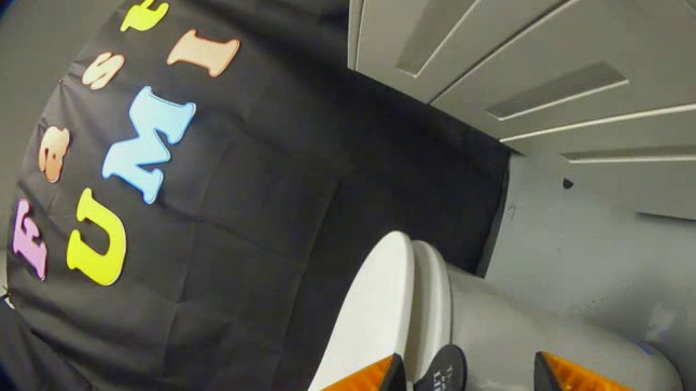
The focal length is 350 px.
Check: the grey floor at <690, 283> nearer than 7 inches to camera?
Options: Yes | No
No
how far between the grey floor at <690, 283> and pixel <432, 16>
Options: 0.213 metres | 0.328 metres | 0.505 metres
0.505 metres
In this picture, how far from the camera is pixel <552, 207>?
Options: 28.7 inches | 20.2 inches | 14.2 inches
28.7 inches
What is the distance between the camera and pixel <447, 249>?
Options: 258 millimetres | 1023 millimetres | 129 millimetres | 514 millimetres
1023 millimetres
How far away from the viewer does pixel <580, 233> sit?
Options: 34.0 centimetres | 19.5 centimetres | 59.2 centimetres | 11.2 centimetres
59.2 centimetres
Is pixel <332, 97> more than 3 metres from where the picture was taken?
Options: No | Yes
No
